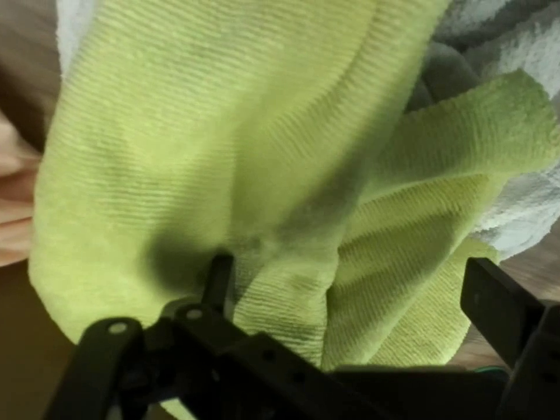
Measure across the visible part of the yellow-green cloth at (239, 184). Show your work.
True span ≈ 15.8 cm
Opposite edges: (37, 184), (503, 184)
Span in the image = 503 - 37 = 466 px
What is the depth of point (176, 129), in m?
0.115
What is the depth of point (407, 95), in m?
0.116
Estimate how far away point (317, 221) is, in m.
0.135
